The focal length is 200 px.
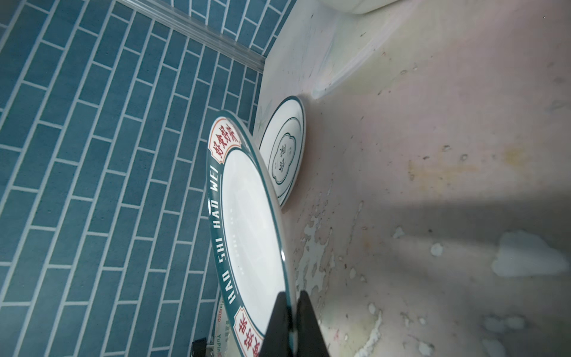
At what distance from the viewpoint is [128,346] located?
0.424m

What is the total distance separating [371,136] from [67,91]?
24.19 inches

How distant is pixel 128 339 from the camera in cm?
42.5

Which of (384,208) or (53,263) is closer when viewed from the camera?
(384,208)

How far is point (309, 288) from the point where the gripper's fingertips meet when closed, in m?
0.113

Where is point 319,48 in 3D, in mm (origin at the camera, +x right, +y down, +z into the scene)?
(42, -183, 285)

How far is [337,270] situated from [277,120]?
0.253m

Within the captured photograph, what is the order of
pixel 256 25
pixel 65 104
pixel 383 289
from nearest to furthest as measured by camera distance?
pixel 383 289 < pixel 65 104 < pixel 256 25

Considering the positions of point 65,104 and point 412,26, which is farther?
point 65,104

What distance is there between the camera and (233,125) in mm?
120

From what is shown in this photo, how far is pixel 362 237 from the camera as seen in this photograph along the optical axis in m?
0.153

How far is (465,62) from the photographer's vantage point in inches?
4.45

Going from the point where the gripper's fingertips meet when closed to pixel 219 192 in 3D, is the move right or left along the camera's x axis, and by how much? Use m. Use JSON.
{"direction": "left", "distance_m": 0.068}

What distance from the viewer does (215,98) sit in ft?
1.877

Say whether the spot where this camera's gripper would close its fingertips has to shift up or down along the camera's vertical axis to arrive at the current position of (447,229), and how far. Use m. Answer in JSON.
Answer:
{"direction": "up", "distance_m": 0.030}

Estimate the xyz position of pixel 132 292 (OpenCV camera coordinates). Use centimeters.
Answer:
(-34.5, 21.5, 43.7)

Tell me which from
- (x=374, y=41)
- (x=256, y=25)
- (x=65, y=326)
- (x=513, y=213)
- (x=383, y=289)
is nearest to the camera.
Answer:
(x=513, y=213)

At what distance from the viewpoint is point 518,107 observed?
0.296ft

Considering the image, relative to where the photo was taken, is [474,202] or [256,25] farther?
[256,25]

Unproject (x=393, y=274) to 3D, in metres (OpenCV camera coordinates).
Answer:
(0.064, 0.051, 0.126)

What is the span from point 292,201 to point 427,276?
6.75 inches

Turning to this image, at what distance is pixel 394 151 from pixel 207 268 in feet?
1.693

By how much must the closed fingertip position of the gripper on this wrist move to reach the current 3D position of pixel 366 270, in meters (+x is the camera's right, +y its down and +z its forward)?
(0.055, 0.005, 0.049)

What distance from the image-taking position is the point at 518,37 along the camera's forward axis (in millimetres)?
95

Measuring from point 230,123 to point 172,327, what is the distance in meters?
0.535

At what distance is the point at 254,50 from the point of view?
614 millimetres

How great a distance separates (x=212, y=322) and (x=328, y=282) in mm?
467
